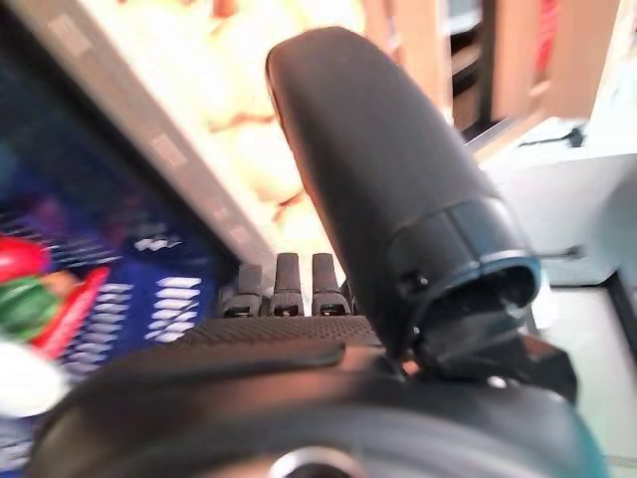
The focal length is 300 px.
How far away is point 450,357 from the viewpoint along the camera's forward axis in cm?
5.2

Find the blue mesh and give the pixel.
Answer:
(150, 289)

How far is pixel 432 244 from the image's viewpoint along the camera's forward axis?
4.9 centimetres

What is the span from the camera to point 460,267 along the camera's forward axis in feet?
0.157
